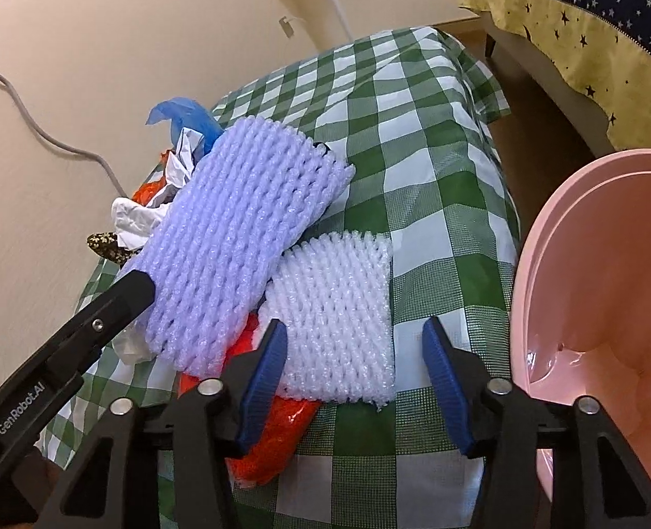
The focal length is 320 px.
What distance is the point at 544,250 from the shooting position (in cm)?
13.9

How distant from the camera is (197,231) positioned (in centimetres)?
15.3

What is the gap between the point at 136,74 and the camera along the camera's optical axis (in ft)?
1.41

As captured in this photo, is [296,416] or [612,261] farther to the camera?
[612,261]

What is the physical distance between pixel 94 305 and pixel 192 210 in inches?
2.85

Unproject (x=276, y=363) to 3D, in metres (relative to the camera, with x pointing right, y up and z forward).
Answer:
(-0.017, -0.034, 0.107)

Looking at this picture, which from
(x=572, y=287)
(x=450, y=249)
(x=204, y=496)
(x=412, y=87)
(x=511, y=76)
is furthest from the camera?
(x=511, y=76)

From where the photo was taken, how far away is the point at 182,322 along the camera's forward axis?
134 millimetres

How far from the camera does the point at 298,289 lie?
5.86 inches

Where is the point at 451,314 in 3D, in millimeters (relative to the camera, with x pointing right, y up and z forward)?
(52, -21, 123)

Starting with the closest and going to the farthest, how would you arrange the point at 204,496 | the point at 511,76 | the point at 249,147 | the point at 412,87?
the point at 204,496
the point at 249,147
the point at 412,87
the point at 511,76

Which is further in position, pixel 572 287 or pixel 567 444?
pixel 572 287

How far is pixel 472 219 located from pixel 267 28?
110.3 cm

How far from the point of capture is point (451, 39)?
0.33m

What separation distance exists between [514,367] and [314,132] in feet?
0.80

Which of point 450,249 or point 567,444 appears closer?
point 567,444

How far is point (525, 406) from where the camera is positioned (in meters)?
0.06

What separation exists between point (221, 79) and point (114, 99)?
33.2cm

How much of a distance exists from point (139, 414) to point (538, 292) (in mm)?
179

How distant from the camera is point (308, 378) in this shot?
12.6 cm

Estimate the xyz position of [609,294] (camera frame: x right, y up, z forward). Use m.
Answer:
(0.267, -0.033, 0.211)

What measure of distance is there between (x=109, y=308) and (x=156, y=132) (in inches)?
19.76

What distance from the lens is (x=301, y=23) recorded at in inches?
43.91
